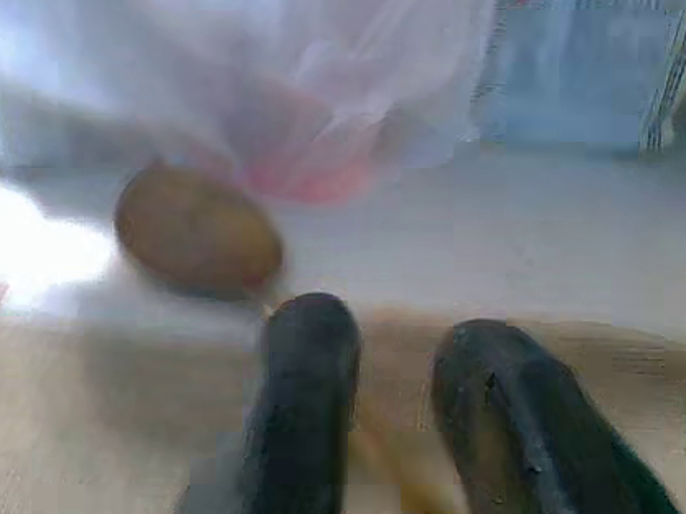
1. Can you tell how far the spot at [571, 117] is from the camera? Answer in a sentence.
Along the camera's viewing axis, the spot at [571, 117] is 269 millimetres out.
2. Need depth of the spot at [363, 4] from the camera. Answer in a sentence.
Along the camera's viewing axis, the spot at [363, 4] is 169 millimetres out.
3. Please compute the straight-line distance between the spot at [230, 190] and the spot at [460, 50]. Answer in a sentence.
A string stretched from the spot at [230, 190] to the spot at [460, 50] would measure 80 millimetres.
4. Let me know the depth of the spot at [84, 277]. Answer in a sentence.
The camera's distance to the spot at [84, 277] comes out to 169 millimetres.
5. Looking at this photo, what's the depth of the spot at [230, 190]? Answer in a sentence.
The spot at [230, 190] appears at a camera distance of 203 millimetres.
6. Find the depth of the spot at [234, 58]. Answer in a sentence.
Measured from the camera, the spot at [234, 58] is 173 millimetres away.
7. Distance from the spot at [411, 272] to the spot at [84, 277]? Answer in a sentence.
The distance from the spot at [84, 277] to the spot at [411, 272] is 85 millimetres.
